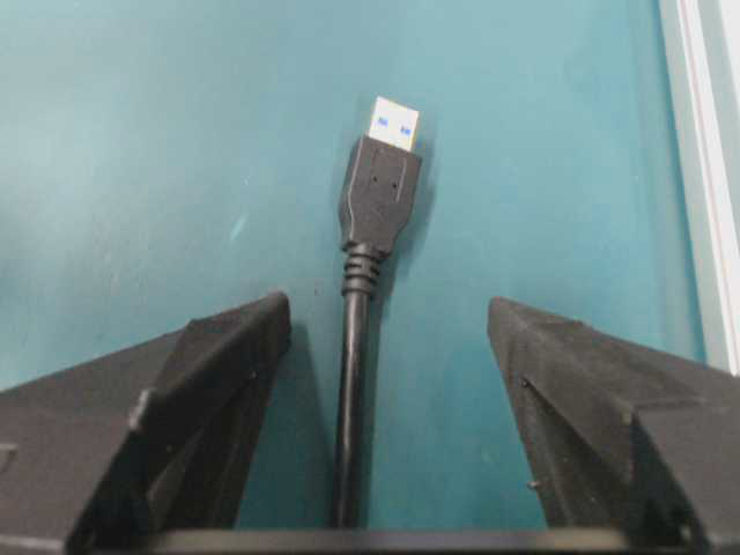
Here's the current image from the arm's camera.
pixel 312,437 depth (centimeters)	15.2
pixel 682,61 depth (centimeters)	19.9
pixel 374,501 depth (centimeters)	14.8
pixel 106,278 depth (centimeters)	15.9
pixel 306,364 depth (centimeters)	15.8
